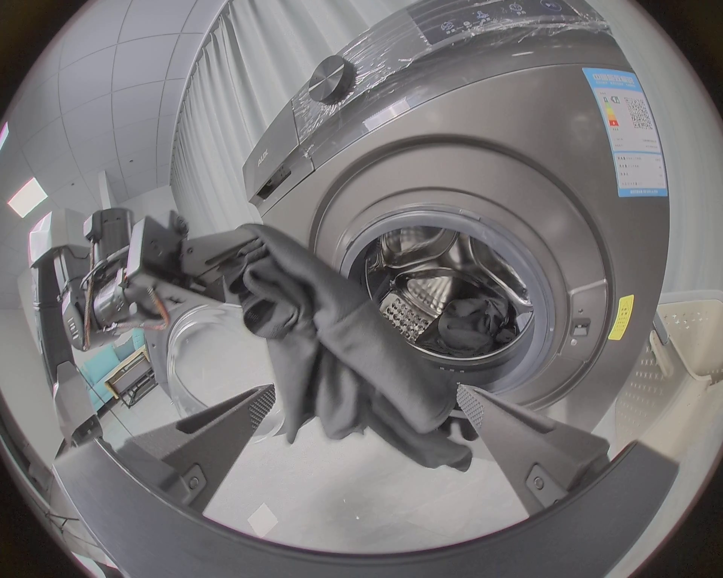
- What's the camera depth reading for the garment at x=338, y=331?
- About 13.0 cm
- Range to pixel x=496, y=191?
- About 14.7 cm
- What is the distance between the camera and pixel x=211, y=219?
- About 190.6 cm
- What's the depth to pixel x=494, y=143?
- About 12.1 cm
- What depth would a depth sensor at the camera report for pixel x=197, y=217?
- About 229.4 cm
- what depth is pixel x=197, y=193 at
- About 189.1 cm
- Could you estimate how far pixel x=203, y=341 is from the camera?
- About 30.9 cm
